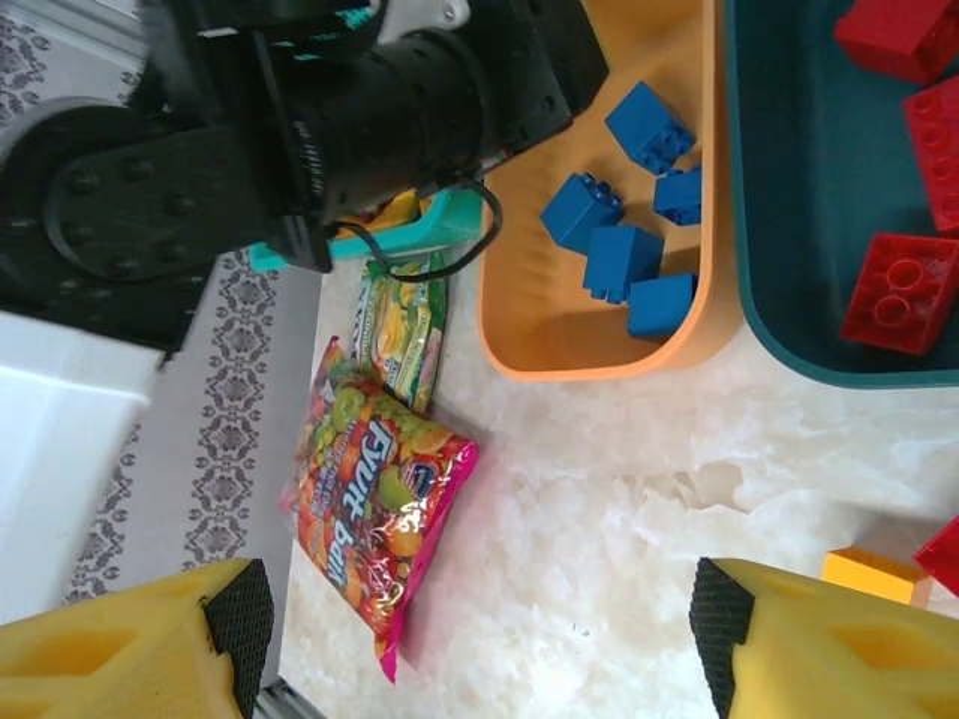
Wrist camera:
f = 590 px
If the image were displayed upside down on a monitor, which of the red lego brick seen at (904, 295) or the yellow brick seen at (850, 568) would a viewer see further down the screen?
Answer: The red lego brick.
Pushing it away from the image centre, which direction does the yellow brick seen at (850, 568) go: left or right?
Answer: Right.
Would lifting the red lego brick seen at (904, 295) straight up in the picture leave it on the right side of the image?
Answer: Yes.
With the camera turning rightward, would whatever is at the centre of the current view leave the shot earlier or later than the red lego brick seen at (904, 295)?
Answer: Earlier.
